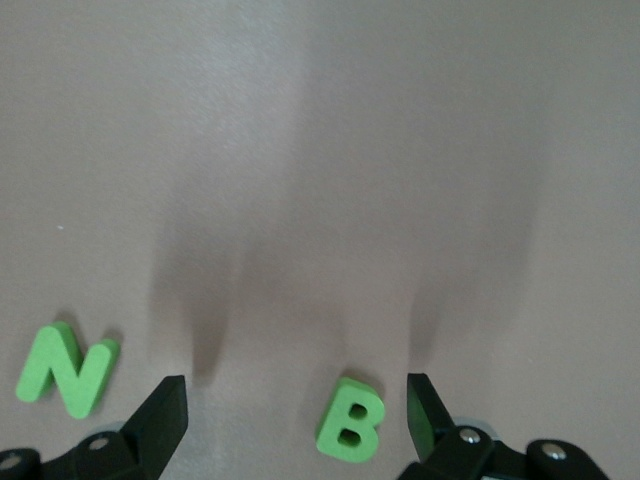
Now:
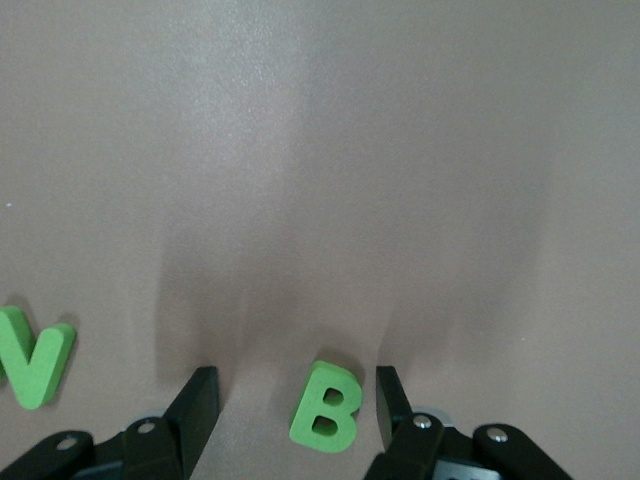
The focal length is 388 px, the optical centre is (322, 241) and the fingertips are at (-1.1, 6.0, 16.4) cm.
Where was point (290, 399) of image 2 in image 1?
[316, 410]
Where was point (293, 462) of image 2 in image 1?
[319, 471]
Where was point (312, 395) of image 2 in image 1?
[338, 410]
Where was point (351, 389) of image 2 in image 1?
[374, 404]
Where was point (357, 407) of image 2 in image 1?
[379, 421]
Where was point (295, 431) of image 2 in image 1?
[322, 442]
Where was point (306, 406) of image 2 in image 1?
[332, 420]
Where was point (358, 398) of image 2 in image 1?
[380, 412]
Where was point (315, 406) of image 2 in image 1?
[341, 420]
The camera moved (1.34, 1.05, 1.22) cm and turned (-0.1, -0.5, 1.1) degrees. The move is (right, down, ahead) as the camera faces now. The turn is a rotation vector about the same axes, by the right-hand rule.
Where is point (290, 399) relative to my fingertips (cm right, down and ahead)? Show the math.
Same point in image 1: (316, 410)
Lens distortion: small
Corrected for the turn = (316, 410) rotated by (0.1, 0.5, -1.1) degrees = (323, 409)
Disparity in x = 323 − 290 = 33 px
Pixels from centre = 323 − 322 = 1 px
Depth = (focal length × move right − pixels from centre × move ahead) ÷ disparity = (388 × 1.34 − 1 × 1.22) ÷ 33 = (519.92 − 1.22) ÷ 33 = 518.7 ÷ 33 = 15.7 cm
Right of the camera = (x − centre x) × depth ÷ focal length = (290 − 322) × 15.7 ÷ 388 = -1.3 cm
Down from the camera = (y − centre y) × depth ÷ focal length = (399 − 241) × 15.7 ÷ 388 = 6.4 cm
From the fingertips = (right, down, depth) − fingertips = (-1.3, 6.4, 15.7) − (-1.1, 6.0, 16.4) = (-0.2, 0.4, -0.7) cm
Between the fingers? yes
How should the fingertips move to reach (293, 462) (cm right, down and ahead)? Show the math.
Same point in image 1: (319, 471)
Lens distortion: small
Corrected for the turn = (319, 471) rotated by (0.1, 0.5, -1.1) degrees = (327, 470)
Disparity in x = 327 − 293 = 34 px
Pixels from centre = 327 − 322 = 5 px
Depth = (focal length × move right − pixels from centre × move ahead) ÷ disparity = (388 × 1.34 − 5 × 1.22) ÷ 34 = (519.92 − 6.1) ÷ 34 = 513.82 ÷ 34 = 15.1 cm
Right of the camera = (x − centre x) × depth ÷ focal length = (293 − 322) × 15.1 ÷ 388 = -1.1 cm
Down from the camera = (y − centre y) × depth ÷ focal length = (462 − 241) × 15.1 ÷ 388 = 8.6 cm
From the fingertips = (right, down, depth) − fingertips = (-1.1, 8.6, 15.1) − (-1.1, 6.0, 16.4) = (0.0, 2.6, -1.3) cm
Between the fingers? no
